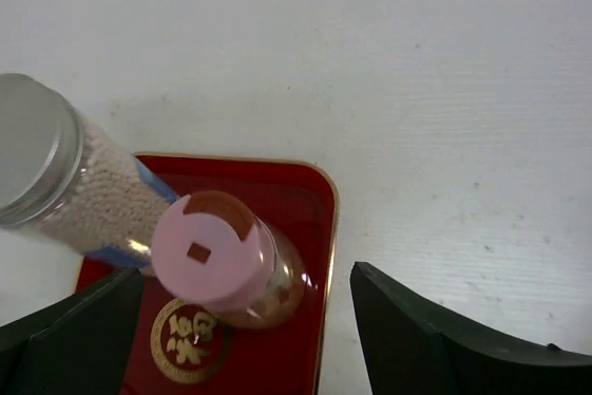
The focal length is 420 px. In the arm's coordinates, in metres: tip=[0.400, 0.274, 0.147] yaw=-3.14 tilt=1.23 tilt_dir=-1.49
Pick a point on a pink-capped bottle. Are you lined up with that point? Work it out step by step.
Pink-capped bottle: at (218, 258)
Spot straight below the gripper: (261, 287)
Gap right in the picture ≈ -0.015 m
Gap up in the picture ≈ 0.010 m
Picture right, in the arm's axes = (cos(yaw), sin(yaw)) = (cos(-3.14), sin(-3.14)) = (-1.000, -0.002)
Picture up, in the arm's axes = (-sin(yaw), cos(yaw)) = (0.002, -1.000)
Move = gap right * picture right + gap up * picture up = -0.015 * (-1.000, -0.002) + 0.010 * (0.002, -1.000) = (0.015, -0.010) m
New position = tip + move = (0.400, 0.274) + (0.015, -0.010) = (0.415, 0.264) m
Distance to move = sqrt(0.015^2 + (-0.010)^2) = 0.018 m
Lined up (within 0.02 m)? 0.018 < 0.02, so yes
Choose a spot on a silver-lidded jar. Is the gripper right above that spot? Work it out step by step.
Silver-lidded jar: at (19, 163)
Spot straight below the gripper: (261, 287)
Gap right in the picture ≈ -0.080 m
Gap up in the picture ≈ 0.040 m
Picture right, in the arm's axes = (cos(yaw), sin(yaw)) = (cos(-3.14), sin(-3.14)) = (-1.000, -0.002)
Picture up, in the arm's axes = (-sin(yaw), cos(yaw)) = (0.002, -1.000)
Move = gap right * picture right + gap up * picture up = -0.080 * (-1.000, -0.002) + 0.040 * (0.002, -1.000) = (0.080, -0.040) m
New position = tip + move = (0.400, 0.274) + (0.080, -0.040) = (0.480, 0.234) m
Distance to move = sqrt(0.080^2 + (-0.040)^2) = 0.089 m
Lined up (within 0.02 m)? 0.089 >= 0.02, so no
